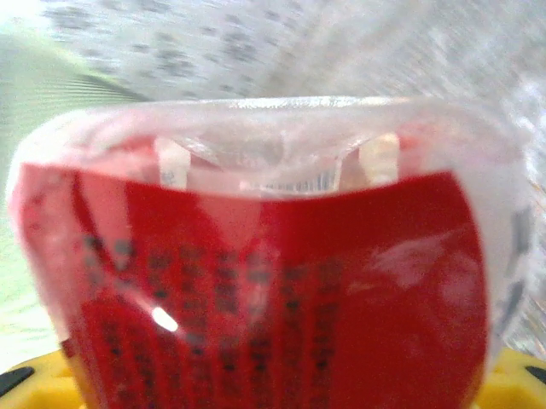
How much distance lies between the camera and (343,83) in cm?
36.0

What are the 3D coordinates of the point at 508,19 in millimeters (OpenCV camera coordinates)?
(182, -144, 256)

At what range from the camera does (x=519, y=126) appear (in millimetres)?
242

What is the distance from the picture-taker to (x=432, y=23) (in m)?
0.297

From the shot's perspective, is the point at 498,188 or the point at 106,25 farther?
the point at 106,25

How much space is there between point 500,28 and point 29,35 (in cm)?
43.8

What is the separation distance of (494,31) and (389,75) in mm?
88

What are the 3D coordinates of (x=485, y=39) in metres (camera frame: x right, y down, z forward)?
(0.170, -0.133, 0.265)

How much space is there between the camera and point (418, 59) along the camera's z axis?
30.3 cm

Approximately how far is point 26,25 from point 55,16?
0.029 m

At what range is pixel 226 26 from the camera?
41.7 centimetres

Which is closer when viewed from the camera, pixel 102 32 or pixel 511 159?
pixel 511 159

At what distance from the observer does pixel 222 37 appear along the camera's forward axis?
16.65 inches

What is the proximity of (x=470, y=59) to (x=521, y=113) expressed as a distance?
0.210ft

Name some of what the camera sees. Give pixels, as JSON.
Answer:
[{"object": "red-label bottle", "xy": [273, 281]}]

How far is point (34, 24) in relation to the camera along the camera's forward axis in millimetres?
338

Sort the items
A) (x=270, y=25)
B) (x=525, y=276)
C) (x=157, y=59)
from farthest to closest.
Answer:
(x=270, y=25) → (x=157, y=59) → (x=525, y=276)

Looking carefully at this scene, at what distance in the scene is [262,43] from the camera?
452 millimetres
